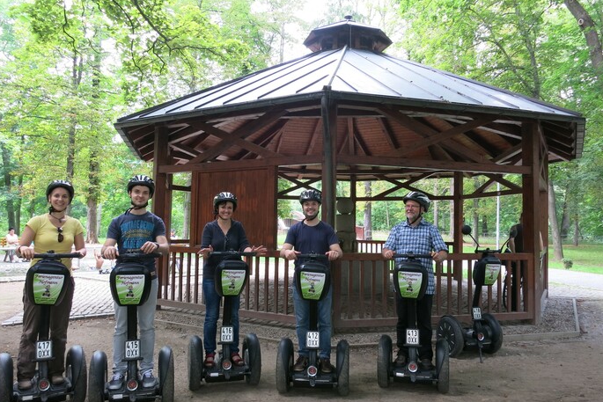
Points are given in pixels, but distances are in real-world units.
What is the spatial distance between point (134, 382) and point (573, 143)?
8.72 metres

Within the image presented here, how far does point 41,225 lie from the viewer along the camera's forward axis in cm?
385

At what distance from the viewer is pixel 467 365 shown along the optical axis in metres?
5.07

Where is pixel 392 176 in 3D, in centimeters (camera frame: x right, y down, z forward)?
(272, -74, 1216)

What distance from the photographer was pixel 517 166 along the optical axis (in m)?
6.76

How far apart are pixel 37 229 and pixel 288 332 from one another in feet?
12.0

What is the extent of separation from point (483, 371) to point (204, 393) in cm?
326

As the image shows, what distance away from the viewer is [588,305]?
364 inches

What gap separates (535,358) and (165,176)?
678cm

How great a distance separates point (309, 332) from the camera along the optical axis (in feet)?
13.3

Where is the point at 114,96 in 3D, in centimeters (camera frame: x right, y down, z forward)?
(-889, -499, 1937)

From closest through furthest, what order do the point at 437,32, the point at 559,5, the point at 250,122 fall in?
1. the point at 250,122
2. the point at 559,5
3. the point at 437,32

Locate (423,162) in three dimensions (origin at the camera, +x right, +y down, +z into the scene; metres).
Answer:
(1.96, -0.62, 6.49)

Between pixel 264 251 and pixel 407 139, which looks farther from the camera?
pixel 407 139

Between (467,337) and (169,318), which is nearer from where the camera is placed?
(467,337)

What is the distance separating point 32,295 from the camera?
135 inches

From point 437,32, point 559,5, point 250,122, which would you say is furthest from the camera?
point 437,32

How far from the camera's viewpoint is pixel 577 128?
7.10 metres

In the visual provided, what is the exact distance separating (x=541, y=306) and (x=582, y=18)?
33.6 feet

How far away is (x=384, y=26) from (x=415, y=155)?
57.1 feet

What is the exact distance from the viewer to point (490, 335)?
5462mm

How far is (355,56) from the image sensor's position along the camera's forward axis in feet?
27.5

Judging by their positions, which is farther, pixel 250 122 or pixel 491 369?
pixel 250 122
